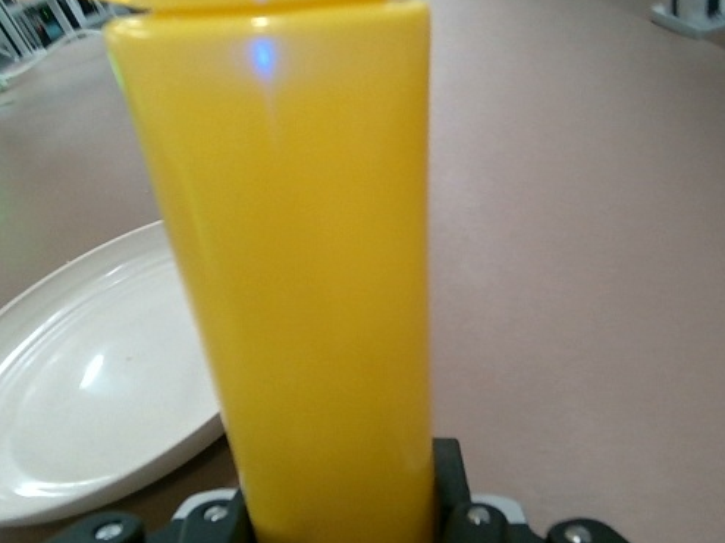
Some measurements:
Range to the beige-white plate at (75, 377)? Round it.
Close to 11 inches.

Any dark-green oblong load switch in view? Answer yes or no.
No

